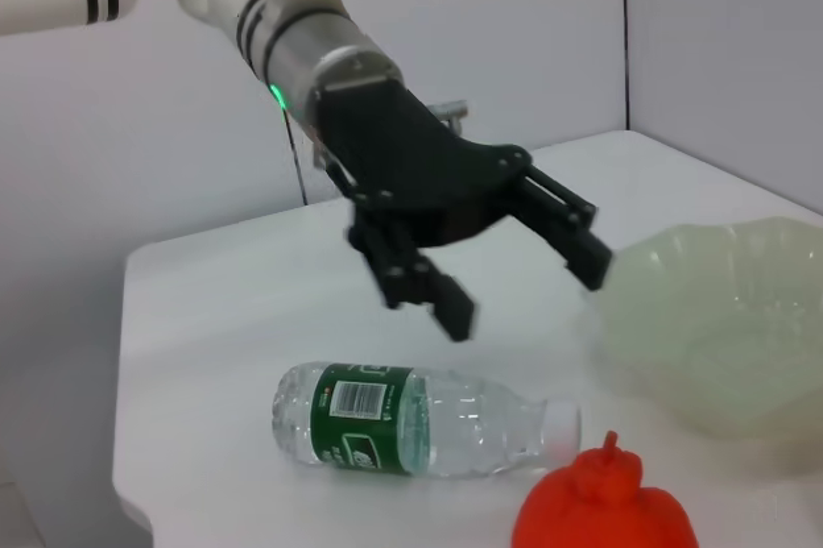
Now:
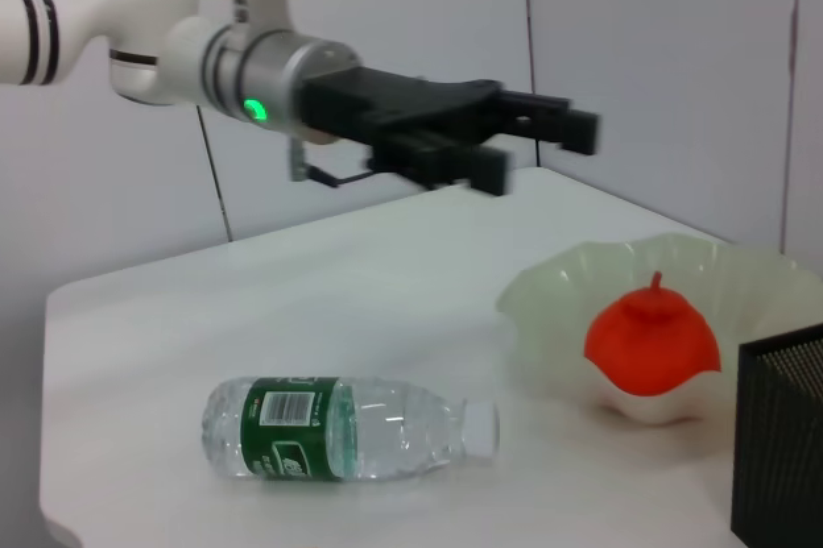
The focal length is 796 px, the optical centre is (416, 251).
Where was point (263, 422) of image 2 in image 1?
[333, 412]
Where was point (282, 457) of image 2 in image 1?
[352, 449]
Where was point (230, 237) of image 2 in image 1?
[304, 198]
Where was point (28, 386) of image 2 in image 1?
[110, 345]
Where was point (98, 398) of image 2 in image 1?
[173, 369]
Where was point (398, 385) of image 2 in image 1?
[474, 379]
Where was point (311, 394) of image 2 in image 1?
[383, 386]
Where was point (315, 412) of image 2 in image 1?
[387, 406]
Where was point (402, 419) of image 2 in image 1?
[477, 417]
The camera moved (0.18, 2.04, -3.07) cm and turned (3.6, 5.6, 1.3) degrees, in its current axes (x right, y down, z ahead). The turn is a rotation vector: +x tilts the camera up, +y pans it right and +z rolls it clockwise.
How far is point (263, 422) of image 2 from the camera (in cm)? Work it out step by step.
In image 1: (333, 412)
Lens distortion: small
Corrected for the turn = (333, 412) rotated by (-3.6, -5.6, -1.3) degrees = (256, 471)
Parallax in y = 471 - 422 = 49 px
Pixels from centre = 471 - 251 = 220 px
Depth = (focal length * move down - pixels from centre * move ahead) / parallax = (796 * 2.04 - 220 * (-3.07)) / 49 = (1623.84 - (-675.4)) / 49 = 2299.24 / 49 = 46.9 cm
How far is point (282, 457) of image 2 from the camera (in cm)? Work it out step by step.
In image 1: (352, 449)
Lens distortion: small
Corrected for the turn = (352, 449) rotated by (-3.6, -5.6, -1.3) degrees = (276, 508)
Parallax in y = 508 - 457 = 51 px
Pixels from centre = 508 - 251 = 257 px
Depth = (focal length * move down - pixels from centre * move ahead) / parallax = (796 * 2.04 - 257 * (-3.07)) / 51 = (1623.84 - (-788.99)) / 51 = 2412.83 / 51 = 47.3 cm
